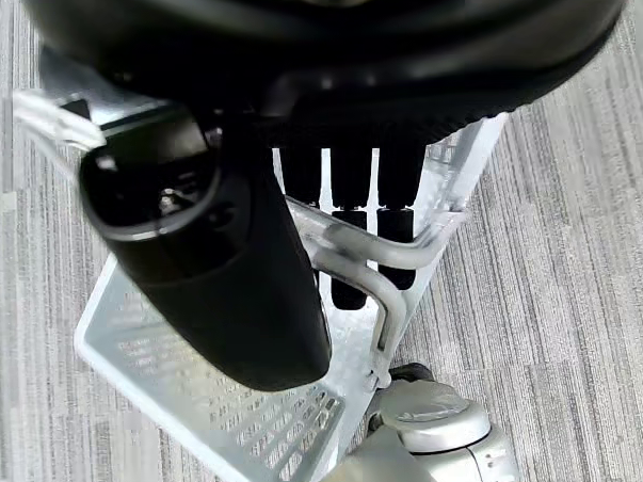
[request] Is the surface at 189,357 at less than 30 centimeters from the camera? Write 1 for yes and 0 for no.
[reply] 0
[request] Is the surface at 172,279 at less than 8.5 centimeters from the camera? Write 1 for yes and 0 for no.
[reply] 1
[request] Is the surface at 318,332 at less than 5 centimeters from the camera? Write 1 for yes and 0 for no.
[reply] 0
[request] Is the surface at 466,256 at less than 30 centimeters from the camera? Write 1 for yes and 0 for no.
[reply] 0
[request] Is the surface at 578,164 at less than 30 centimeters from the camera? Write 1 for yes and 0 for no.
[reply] 0
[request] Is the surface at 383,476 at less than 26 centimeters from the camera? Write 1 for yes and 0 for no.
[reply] 1
